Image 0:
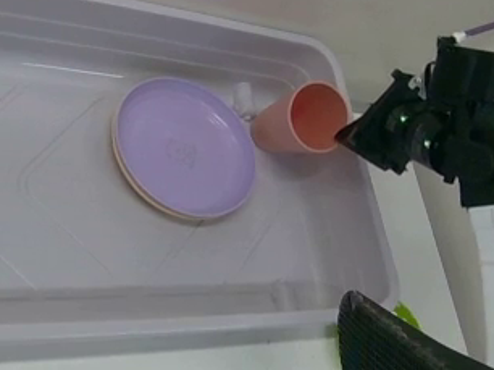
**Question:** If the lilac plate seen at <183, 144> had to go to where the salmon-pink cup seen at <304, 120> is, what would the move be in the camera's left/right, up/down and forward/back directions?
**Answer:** Right 0.155 meters, up 0.031 meters and back 0.006 meters.

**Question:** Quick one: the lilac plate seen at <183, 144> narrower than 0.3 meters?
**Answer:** Yep.

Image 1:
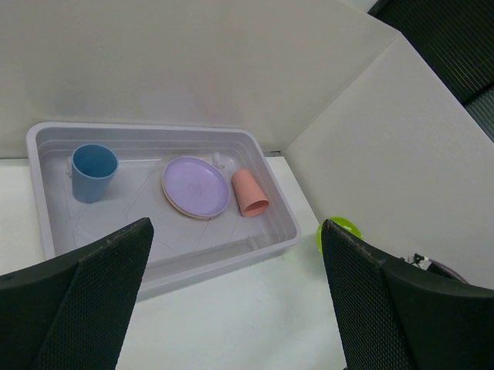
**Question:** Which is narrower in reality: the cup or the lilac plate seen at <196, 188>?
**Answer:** The cup.

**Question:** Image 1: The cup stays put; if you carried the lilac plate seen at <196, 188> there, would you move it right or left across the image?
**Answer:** Left.

